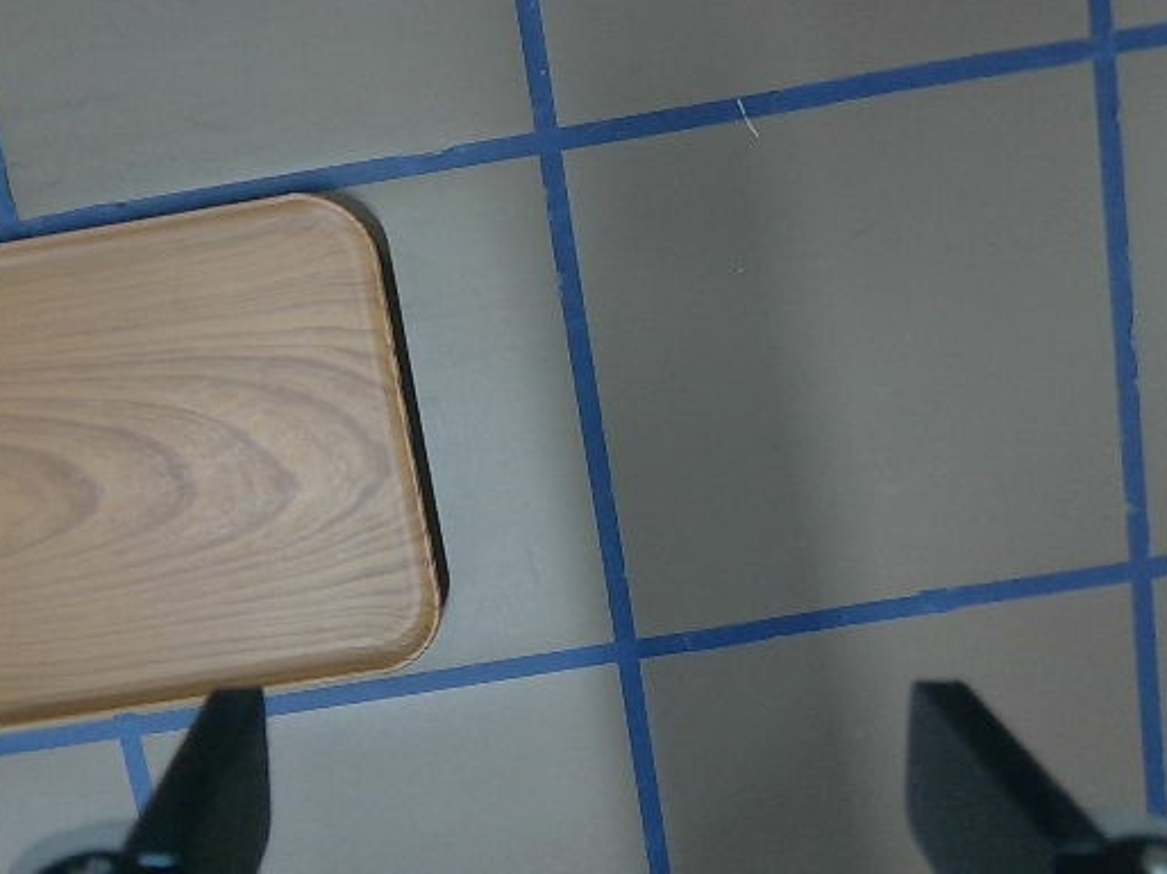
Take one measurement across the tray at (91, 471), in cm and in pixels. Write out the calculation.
Physical size ~ 22.4 cm
Edges: (46, 236), (122, 707)
Apparent size = sqrt((122 - 46)**2 + (707 - 236)**2) = 477 px
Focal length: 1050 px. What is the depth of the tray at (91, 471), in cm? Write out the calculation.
Distance from the camera = focal length * physical size / apparent size = 1050 * 22.4 / 477 = 49.3 cm
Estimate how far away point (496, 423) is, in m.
0.478
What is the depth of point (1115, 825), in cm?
50.8
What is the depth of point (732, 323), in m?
0.471
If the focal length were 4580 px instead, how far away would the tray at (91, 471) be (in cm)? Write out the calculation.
Distance from the camera = focal length * physical size / apparent size = 4580 * 22.4 / 477 = 215.1 cm
